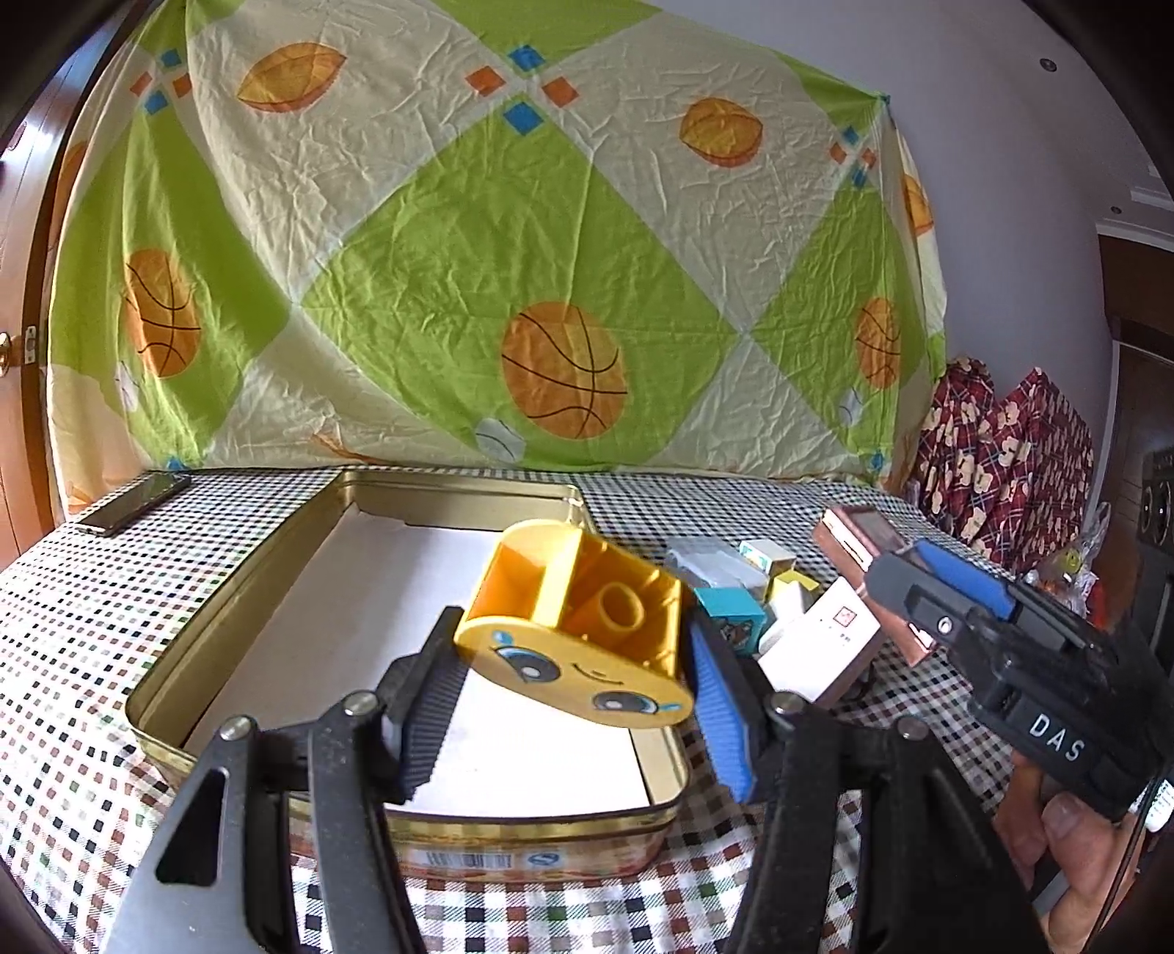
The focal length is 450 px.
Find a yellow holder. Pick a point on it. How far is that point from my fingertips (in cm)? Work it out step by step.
Where the fingertips would meet: at (572, 618), depth ≈ 13.1 cm
Yellow holder: at (572, 624), depth ≈ 9.4 cm
Ahead = object depth - fingertip depth = 9.4 - 13.1 = -3.7 cm
Right of the fingertips ≈ 0.0 cm
Down from the fingertips ≈ -0.9 cm
Straight-line distance = √(ahead² + right² + down²) = √((-3.7)² + 0.0² + (-0.9)²) = 3.8 cm
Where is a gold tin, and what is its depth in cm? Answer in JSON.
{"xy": [540, 842], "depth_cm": 9.7}
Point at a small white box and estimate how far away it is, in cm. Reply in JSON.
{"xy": [772, 558], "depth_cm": 32.2}
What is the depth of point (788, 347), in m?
0.57
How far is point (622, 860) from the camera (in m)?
0.11
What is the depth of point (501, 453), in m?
0.54
